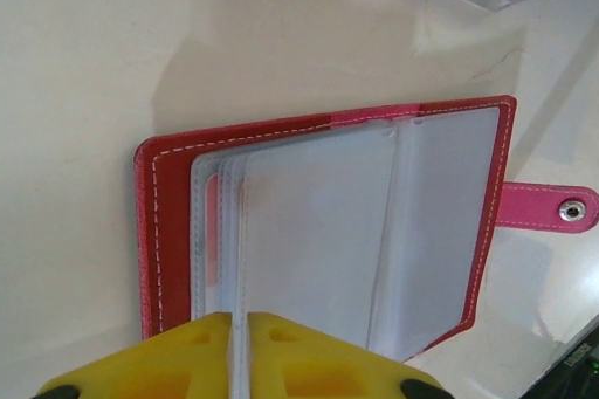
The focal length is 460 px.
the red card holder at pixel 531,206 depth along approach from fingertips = 4 in
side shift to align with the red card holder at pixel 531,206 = Right: 5 in
